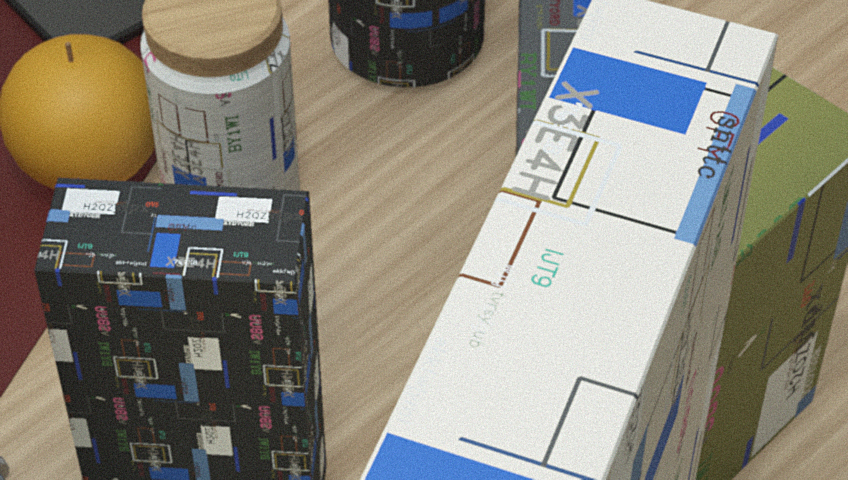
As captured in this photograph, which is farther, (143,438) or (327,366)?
(327,366)

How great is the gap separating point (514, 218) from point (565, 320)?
3.5cm

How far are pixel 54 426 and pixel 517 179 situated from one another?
0.38m

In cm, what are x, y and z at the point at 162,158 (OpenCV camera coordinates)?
(-11.5, -3.6, 88.4)

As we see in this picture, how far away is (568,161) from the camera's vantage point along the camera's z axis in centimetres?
52.8

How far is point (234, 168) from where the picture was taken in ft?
2.85

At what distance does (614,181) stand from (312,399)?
259 mm

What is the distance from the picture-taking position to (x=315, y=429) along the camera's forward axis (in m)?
0.77

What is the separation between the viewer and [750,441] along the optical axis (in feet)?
2.68

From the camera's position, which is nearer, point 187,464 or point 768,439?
point 187,464

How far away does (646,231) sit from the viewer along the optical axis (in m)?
0.51

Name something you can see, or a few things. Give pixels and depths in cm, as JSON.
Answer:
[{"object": "jar", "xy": [221, 92], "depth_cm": 83.2}]

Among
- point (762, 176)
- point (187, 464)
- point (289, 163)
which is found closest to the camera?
point (762, 176)

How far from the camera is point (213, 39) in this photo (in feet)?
2.70

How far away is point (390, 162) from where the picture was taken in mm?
943

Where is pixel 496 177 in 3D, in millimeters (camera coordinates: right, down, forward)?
(34, -29, 936)

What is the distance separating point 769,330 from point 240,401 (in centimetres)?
20.1

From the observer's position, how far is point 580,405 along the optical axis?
47.7cm
